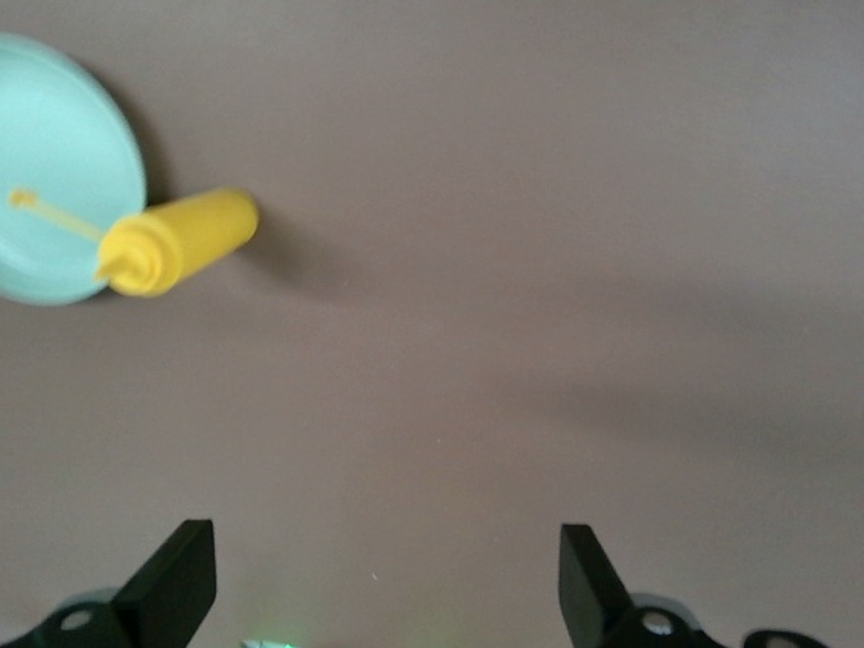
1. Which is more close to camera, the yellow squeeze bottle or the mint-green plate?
the yellow squeeze bottle
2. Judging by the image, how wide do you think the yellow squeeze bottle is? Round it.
~4 cm
